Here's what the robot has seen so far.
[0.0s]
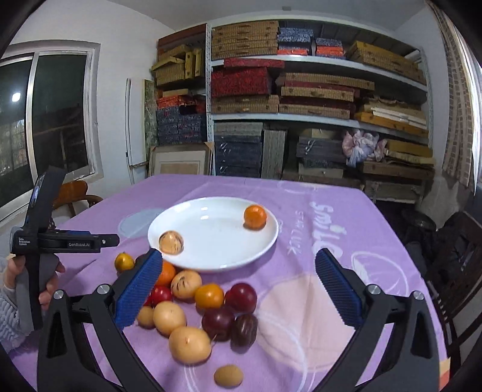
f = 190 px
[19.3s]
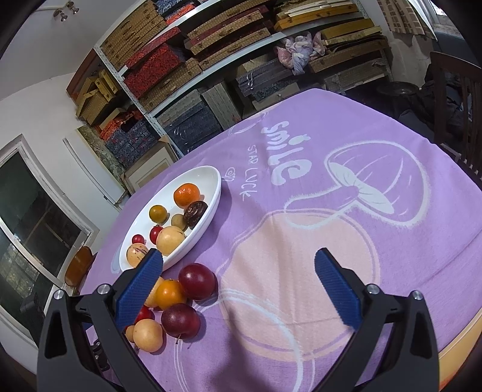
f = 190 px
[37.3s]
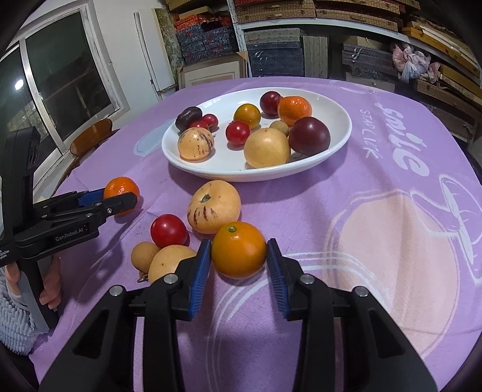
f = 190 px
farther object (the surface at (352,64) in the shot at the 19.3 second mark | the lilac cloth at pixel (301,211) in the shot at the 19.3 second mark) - The surface at (352,64) in the shot at the 19.3 second mark.
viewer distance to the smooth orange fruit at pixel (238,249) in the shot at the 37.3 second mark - 10.6 cm.
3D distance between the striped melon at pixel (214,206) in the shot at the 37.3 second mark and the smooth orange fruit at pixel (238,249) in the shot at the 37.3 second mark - 4.2 cm.
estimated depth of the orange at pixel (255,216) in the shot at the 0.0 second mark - 37.3 cm.
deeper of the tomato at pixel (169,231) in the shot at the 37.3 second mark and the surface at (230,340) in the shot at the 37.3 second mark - The tomato at pixel (169,231) in the shot at the 37.3 second mark.
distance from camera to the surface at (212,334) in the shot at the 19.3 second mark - 14.4 cm.
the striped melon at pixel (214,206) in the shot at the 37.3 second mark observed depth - 13.6 cm.
